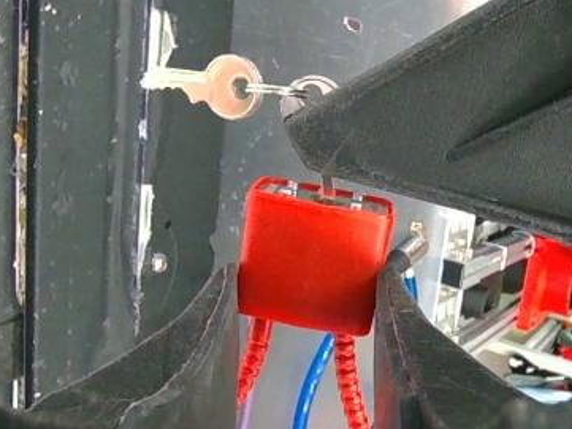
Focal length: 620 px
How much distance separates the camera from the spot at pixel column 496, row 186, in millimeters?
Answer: 126 mm
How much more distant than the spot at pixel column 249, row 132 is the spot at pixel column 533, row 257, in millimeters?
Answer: 504 mm
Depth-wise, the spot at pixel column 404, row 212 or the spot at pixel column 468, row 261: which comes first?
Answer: the spot at pixel column 404, row 212
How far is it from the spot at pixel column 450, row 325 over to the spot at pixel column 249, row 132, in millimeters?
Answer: 477 mm
